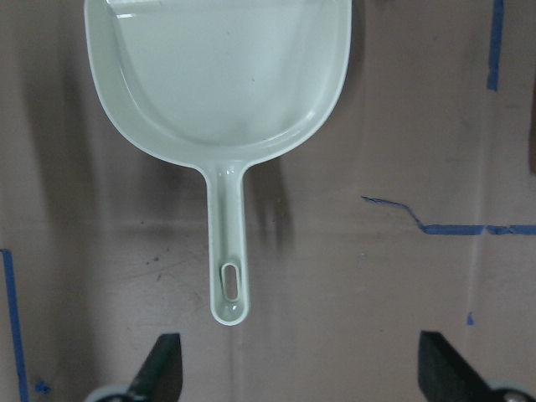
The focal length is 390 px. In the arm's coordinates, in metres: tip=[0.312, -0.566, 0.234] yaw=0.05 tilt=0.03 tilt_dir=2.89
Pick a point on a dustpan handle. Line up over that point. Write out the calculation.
Dustpan handle: pixel (228, 260)
Going straight down, the gripper lands at: (290, 234)
Offset right in the image ≈ -0.052 m
Offset up in the image ≈ -0.005 m
Image right, in the arm's axes = (cos(yaw), sin(yaw)) = (cos(0.05), sin(0.05)) = (0.999, 0.050)
Image up, in the arm's axes = (-sin(yaw), cos(yaw)) = (-0.050, 0.999)
Move = offset right * image right + offset up * image up = -0.052 * (0.999, 0.050) + (-0.005) * (-0.050, 0.999) = (-0.052, -0.008) m
Target = tip + move = (0.312, -0.566) + (-0.052, -0.008) = (0.260, -0.574) m
Distance to move = sqrt((-0.052)^2 + (-0.008)^2) = 0.053 m
Lined up already (within 0.02 m)? 0.053 >= 0.02, so no
